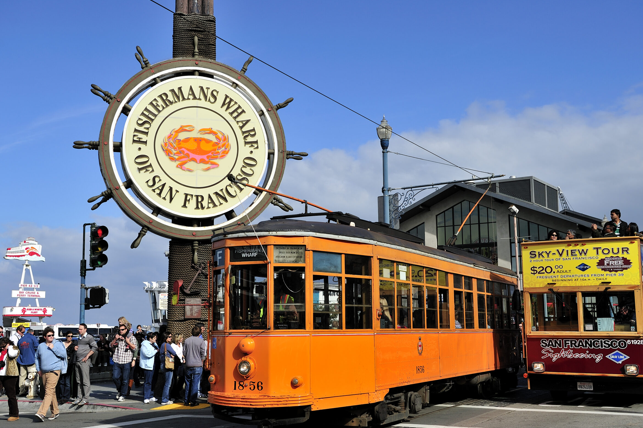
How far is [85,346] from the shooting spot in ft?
47.9

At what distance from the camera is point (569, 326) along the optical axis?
13.6m

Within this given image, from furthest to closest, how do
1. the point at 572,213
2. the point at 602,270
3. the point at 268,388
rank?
the point at 572,213
the point at 602,270
the point at 268,388

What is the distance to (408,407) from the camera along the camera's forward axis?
11220 millimetres

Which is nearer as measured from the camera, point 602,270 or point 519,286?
point 602,270

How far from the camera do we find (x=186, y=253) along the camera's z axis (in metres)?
16.8

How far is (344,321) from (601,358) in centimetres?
601

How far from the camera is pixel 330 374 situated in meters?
9.58

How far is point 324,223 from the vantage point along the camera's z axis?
10.3 meters

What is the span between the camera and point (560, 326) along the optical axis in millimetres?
13661

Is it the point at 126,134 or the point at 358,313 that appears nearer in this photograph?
the point at 358,313

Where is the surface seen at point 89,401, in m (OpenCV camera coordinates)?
(-5.13, 4.14, 15.17)

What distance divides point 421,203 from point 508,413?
1009 inches

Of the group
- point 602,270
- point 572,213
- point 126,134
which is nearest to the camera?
point 602,270

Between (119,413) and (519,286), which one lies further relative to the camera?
(519,286)

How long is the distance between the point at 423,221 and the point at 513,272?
68.4 feet

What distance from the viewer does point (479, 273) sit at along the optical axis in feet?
48.8

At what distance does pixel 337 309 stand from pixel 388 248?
1.51m

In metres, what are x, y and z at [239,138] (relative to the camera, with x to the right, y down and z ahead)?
(-2.09, -1.94, 17.59)

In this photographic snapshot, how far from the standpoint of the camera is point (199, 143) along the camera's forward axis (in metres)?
17.1

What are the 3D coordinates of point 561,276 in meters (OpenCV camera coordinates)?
(4.78, 1.24, 13.69)

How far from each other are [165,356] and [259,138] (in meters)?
6.15

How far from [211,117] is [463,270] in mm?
7475
